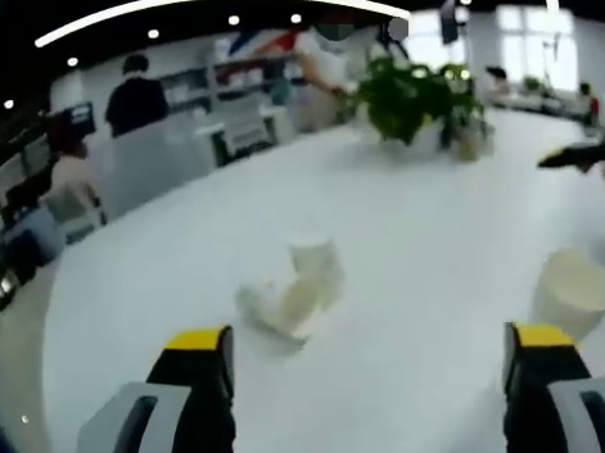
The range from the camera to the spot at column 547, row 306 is 12.7 cm.
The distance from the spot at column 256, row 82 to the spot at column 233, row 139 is 289.6 cm.
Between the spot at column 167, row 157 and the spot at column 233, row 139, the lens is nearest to the spot at column 167, row 157.
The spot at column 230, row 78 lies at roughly 458.6 cm from the camera.
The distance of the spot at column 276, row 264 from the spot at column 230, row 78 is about 523.7 cm.
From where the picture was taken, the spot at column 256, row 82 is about 484.5 cm away.
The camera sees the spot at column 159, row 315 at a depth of 36.0 cm.
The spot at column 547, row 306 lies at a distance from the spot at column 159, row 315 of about 45.8 cm.
